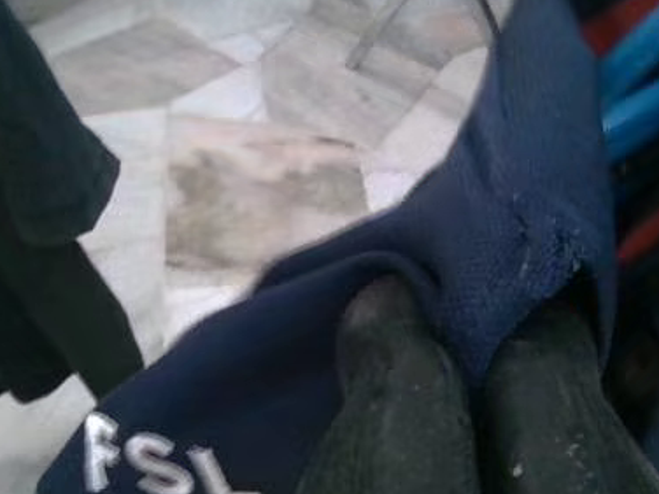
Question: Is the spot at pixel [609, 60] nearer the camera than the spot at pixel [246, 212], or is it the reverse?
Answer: spot at pixel [609, 60]

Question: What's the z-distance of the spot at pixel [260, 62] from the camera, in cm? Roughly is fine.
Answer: 131

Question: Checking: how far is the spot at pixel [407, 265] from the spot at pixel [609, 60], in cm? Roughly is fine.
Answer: 6

